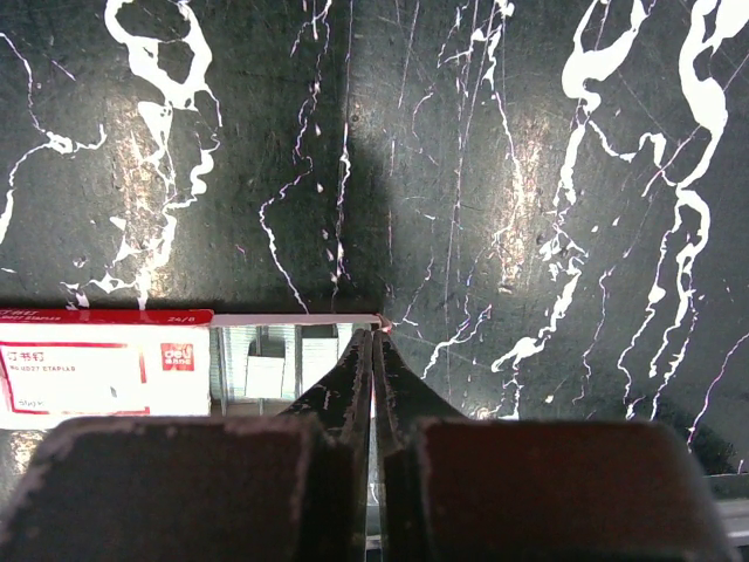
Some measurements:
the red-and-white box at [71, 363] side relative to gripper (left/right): Left
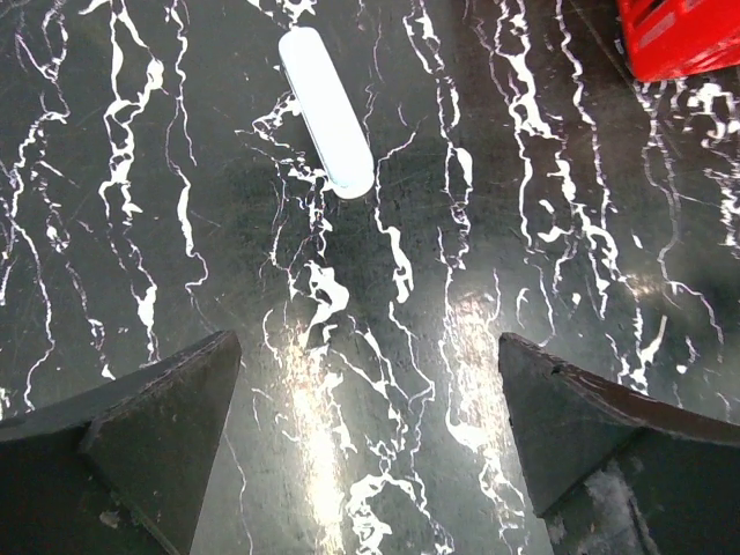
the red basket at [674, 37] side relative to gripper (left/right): Right
